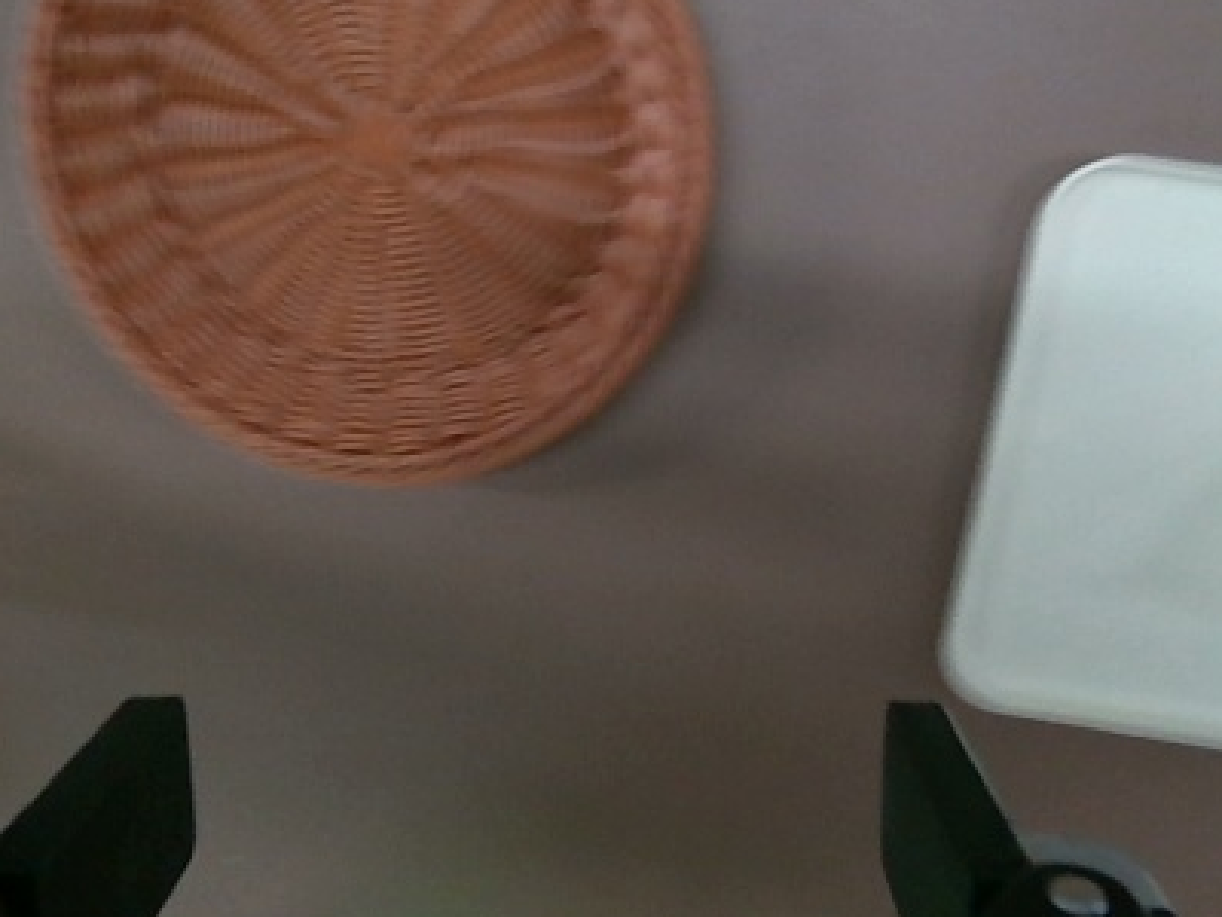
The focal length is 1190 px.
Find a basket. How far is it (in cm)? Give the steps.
Pixel: (371, 160)
Edges: (29, 123), (710, 123)
Size in the image = 710 - 29 = 681 px
Actual size ≈ 28.9 cm
Depth = focal length * actual size / size in the image = 1190 * 28.9 / 681 = 50.5 cm
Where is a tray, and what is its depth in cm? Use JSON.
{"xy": [1208, 319], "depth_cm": 51.8}
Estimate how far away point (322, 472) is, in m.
0.524
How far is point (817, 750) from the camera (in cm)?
59.4
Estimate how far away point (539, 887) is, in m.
0.633
